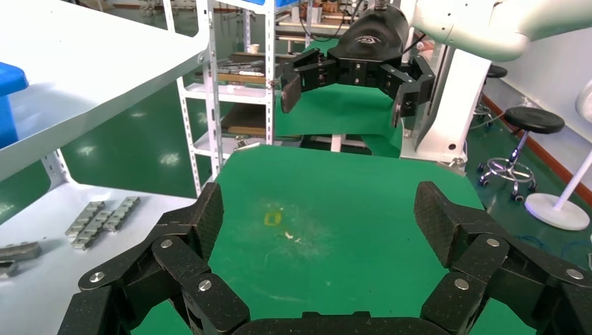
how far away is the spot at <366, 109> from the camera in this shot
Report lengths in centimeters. ~123.0 cm
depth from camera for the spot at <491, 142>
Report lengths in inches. ~99.8 in
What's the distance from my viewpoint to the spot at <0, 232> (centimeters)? ~61.9 cm
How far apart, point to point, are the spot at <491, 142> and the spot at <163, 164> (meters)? ~2.590 m
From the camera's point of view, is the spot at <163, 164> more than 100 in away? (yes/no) no
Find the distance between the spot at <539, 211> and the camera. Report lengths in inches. ~71.3 in
